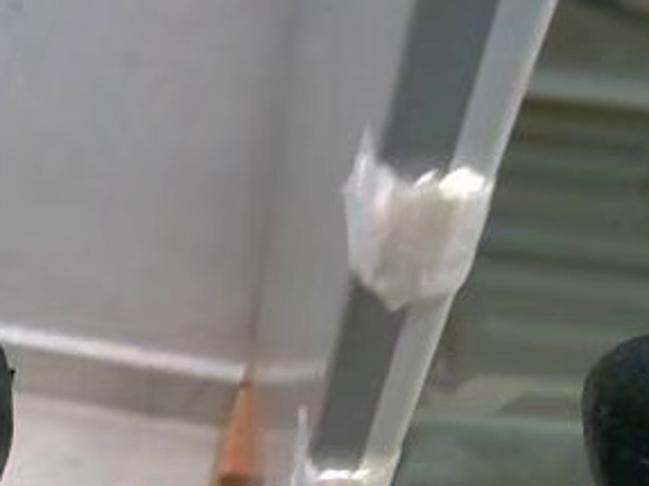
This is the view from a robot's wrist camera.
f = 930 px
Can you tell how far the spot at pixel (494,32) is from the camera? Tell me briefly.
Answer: Close to 21 cm.
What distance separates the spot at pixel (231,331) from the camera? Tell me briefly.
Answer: About 90 cm.
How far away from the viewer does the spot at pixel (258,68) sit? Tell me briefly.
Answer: Roughly 73 cm from the viewpoint.
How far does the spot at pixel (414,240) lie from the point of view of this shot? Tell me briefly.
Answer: 25 cm or so.
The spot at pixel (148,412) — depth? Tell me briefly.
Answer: 97 cm, roughly.
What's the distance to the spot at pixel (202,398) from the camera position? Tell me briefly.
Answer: Around 95 cm.
